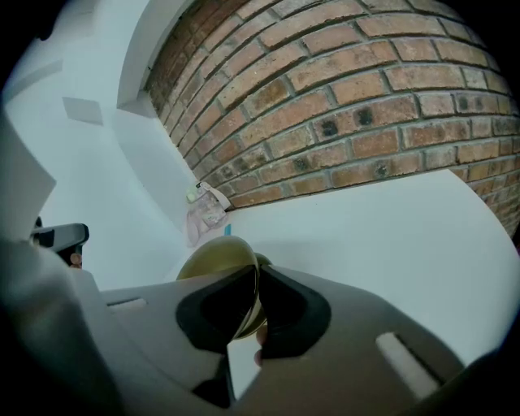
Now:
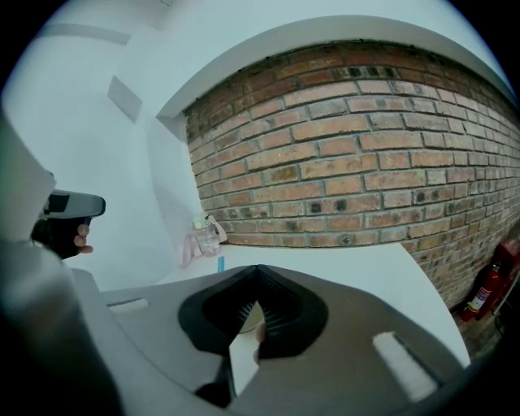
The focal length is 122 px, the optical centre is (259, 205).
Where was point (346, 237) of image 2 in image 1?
[381, 165]
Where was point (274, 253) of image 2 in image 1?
[287, 206]
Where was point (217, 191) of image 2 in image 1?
[202, 152]
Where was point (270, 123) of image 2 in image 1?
[230, 44]
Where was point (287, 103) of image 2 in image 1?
[243, 16]
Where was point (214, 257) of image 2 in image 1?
[221, 227]
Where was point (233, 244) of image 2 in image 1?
[240, 207]
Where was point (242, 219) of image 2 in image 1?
[239, 175]
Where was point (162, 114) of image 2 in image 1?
[123, 102]
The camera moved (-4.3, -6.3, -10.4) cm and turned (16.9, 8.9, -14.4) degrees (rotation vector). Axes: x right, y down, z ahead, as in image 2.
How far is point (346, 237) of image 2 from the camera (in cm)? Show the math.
Same point in image 1: (381, 165)
Lens distortion: too large to triangulate
Estimated depth: about 35.0 cm
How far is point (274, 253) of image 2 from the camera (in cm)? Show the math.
Same point in image 1: (287, 206)
Lens distortion: small
Corrected for the turn = (287, 206) rotated by (-16.9, -8.9, 14.4) degrees = (263, 247)
Disparity in x = 263 - 274 = -11 px
Pixels from centre = 263 - 259 = 4 px
Depth = (focal length * move right - pixels from centre * move ahead) / disparity = (122 * (-4.3) - 4 * (-10.4)) / (-11) = (-524.6 - (-41.6)) / (-11) = -483 / (-11) = 43.9 cm
